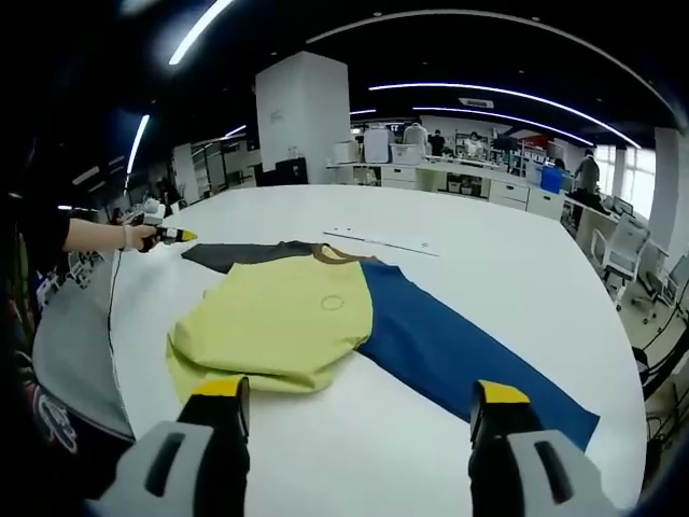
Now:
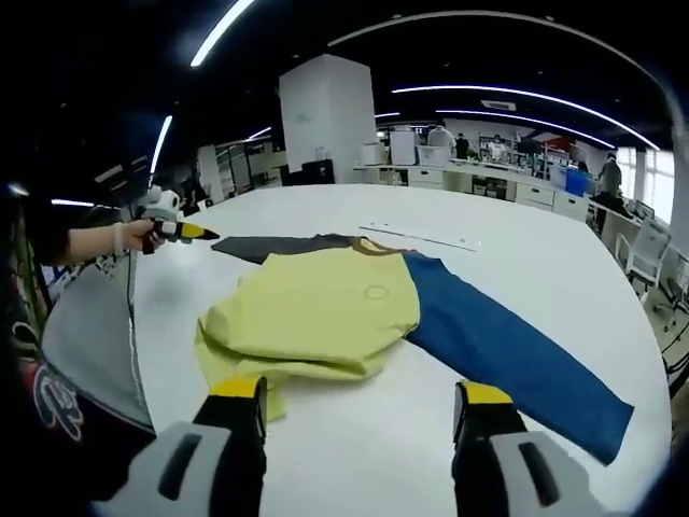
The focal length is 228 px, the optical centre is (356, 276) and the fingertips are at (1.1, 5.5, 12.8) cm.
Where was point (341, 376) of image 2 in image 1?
[294, 389]
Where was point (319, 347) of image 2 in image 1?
[274, 360]
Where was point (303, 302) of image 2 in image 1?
[261, 314]
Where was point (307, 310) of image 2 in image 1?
[265, 323]
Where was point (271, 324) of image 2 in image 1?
[232, 338]
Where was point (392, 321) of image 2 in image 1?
[344, 334]
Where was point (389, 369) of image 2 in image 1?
[338, 383]
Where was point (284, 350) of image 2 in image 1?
[243, 363]
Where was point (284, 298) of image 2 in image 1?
[245, 311]
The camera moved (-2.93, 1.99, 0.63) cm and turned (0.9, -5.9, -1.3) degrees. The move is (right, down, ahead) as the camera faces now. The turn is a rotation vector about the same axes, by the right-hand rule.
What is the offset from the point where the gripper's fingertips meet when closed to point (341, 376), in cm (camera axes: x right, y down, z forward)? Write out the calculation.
Match in image 1: (294, 389)
Lens distortion: too large to triangulate
Depth by eye: about 18.9 cm
Right of the camera: about -1.3 cm
Down from the camera: about 8.9 cm
From the fingertips = (right, down, depth) - fingertips = (-1.3, 8.9, 18.9) - (1.1, 5.5, 12.8) = (-2.4, 3.4, 6.1) cm
If I closed now, would that point be between the fingertips? no
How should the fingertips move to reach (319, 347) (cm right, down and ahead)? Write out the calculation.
Match in image 1: (274, 360)
Lens distortion: too large to triangulate
Depth by eye: about 21.3 cm
Right of the camera: about -3.7 cm
Down from the camera: about 6.9 cm
From the fingertips = (right, down, depth) - fingertips = (-3.7, 6.9, 21.3) - (1.1, 5.5, 12.8) = (-4.8, 1.4, 8.5) cm
If I closed now, would that point be between the fingertips? no
